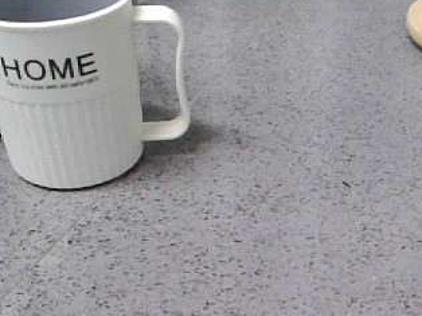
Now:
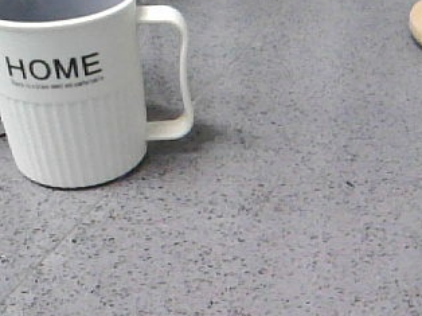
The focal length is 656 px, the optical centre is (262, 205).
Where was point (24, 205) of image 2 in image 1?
[20, 206]
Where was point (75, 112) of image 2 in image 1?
[71, 112]
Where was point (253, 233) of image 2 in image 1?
[249, 234]
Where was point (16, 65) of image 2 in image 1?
[11, 65]
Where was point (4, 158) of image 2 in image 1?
[0, 158]
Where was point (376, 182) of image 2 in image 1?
[373, 182]
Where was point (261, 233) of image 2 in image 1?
[257, 234]
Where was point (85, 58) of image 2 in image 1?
[80, 58]
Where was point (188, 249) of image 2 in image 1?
[184, 250]
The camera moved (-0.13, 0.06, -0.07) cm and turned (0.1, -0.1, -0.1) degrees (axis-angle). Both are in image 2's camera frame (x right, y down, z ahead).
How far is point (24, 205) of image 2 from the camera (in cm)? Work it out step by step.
Match in image 1: (20, 206)
Lens distortion: small
Corrected for the turn = (20, 206) rotated by (-0.1, 0.1, 0.1) degrees = (21, 207)
Parallax in x = 21 - 24 = -3 px, too small to triangulate
Depth by eye ≈ 35.1 cm
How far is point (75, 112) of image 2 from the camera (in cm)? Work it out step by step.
Match in image 1: (71, 112)
Lens distortion: small
Corrected for the turn = (71, 112) rotated by (-0.1, 0.1, 0.1) degrees = (72, 113)
Parallax in x = 72 - 75 = -3 px, too small to triangulate
Depth by eye ≈ 32.7 cm
